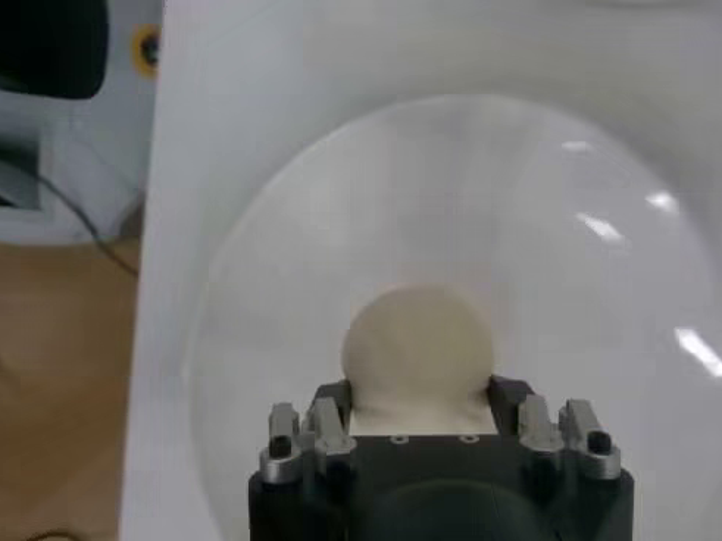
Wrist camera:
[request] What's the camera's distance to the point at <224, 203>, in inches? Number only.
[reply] 10.9
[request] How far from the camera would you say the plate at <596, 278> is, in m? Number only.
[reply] 0.283
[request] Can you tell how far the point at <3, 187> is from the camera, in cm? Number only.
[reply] 76.6
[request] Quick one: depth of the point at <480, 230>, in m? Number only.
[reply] 0.279
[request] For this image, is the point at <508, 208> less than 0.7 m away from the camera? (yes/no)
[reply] Yes.
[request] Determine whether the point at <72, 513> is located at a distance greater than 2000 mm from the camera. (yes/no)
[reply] No.
